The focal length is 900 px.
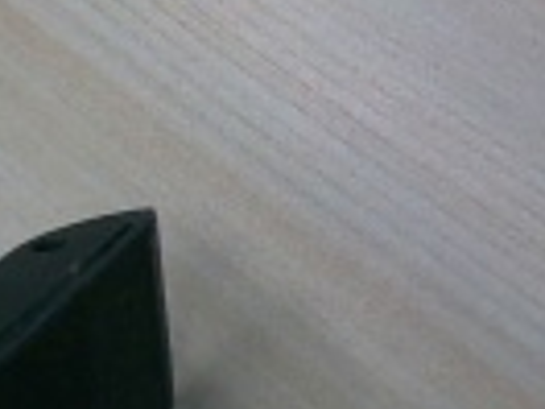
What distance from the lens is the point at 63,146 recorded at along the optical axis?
0.13 metres

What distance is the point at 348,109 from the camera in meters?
0.12

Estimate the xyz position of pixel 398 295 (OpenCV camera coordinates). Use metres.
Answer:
(0.015, 0.011, 0.108)

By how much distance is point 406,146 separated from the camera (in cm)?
11.6

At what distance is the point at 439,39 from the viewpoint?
0.12 m

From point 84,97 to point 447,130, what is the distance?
0.05 m

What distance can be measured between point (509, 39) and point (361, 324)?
0.04 metres

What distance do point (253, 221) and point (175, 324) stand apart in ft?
0.05

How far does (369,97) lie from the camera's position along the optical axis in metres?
0.12

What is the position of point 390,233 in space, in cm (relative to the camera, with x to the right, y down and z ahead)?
(1.5, 0.4, 11.2)

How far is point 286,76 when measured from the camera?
0.12m

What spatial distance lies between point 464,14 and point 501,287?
0.132 ft

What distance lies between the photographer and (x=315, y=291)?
0.364 feet

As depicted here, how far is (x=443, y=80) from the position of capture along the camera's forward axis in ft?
0.39

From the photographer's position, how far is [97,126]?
0.13 metres

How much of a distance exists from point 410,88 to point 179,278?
0.125ft

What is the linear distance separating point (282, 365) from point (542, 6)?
0.196 feet

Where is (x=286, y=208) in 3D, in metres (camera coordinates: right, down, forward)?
(0.002, 0.000, 0.116)
